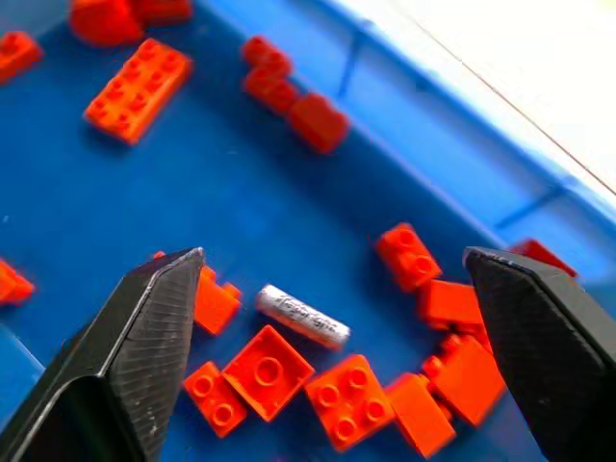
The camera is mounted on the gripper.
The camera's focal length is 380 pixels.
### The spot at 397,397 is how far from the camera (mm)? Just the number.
167

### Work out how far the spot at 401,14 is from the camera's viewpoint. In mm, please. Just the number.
249

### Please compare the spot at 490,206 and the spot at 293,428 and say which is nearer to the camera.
spot at 293,428

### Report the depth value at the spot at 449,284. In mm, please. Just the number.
185

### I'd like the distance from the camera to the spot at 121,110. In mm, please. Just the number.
206

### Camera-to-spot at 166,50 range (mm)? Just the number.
220

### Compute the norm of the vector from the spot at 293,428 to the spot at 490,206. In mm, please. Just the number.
155

